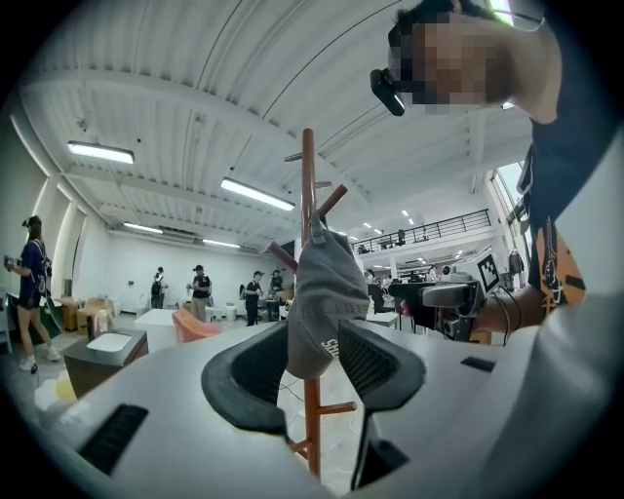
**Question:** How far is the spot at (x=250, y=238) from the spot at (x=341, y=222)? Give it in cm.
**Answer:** About 287.3 centimeters

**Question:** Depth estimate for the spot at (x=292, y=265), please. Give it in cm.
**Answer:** About 25.0 centimeters

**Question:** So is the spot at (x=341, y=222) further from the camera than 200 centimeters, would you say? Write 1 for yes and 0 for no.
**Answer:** 1

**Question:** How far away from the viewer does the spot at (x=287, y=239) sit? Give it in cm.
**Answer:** About 455.0 centimeters

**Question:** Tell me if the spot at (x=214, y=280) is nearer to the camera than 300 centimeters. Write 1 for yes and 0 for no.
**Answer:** 0

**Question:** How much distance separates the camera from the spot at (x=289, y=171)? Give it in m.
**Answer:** About 2.031 meters

